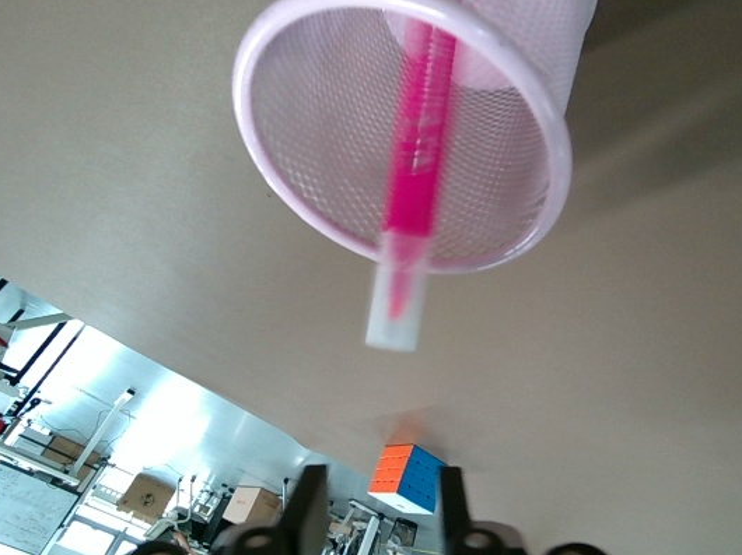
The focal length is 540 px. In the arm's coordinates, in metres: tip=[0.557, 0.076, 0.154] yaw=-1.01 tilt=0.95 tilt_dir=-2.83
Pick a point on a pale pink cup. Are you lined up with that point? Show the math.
Pale pink cup: pixel (522, 77)
Going straight down, the gripper lands at: (503, 148)
Error right in the picture ≈ 0.014 m
Error up in the picture ≈ 0.107 m
Picture right, in the arm's axes = (cos(yaw), sin(yaw)) = (cos(-1.01), sin(-1.01)) = (0.532, -0.847)
Picture up, in the arm's axes = (-sin(yaw), cos(yaw)) = (0.847, 0.532)
Move = error right × picture right + error up × picture up = 0.014 × (0.532, -0.847) + 0.107 × (0.847, 0.532) = (0.098, 0.045) m
Target = tip + move = (0.557, 0.076) + (0.098, 0.045) = (0.655, 0.121) m
Length of the move = √(0.098² + 0.045²) = 0.108 m
Lined up (within 0.02 m)? 0.108 ≥ 0.02, so no
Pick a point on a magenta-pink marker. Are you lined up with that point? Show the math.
Magenta-pink marker: pixel (420, 161)
Going straight down, the gripper lands at: (503, 148)
Error right in the picture ≈ -0.009 m
Error up in the picture ≈ 0.074 m (measured parallel to the ground, though from here the point appears below the landing spot)
Picture right, in the arm's axes = (cos(yaw), sin(yaw)) = (cos(-1.01), sin(-1.01)) = (0.532, -0.847)
Picture up, in the arm's axes = (-sin(yaw), cos(yaw)) = (0.847, 0.532)
Move = error right × picture right + error up × picture up = -0.009 × (0.532, -0.847) + 0.074 × (0.847, 0.532) = (0.058, 0.047) m
Target = tip + move = (0.557, 0.076) + (0.058, 0.047) = (0.615, 0.123) m
Length of the move = √(0.058² + 0.047²) = 0.075 m
Lined up (within 0.02 m)? 0.075 ≥ 0.02, so no
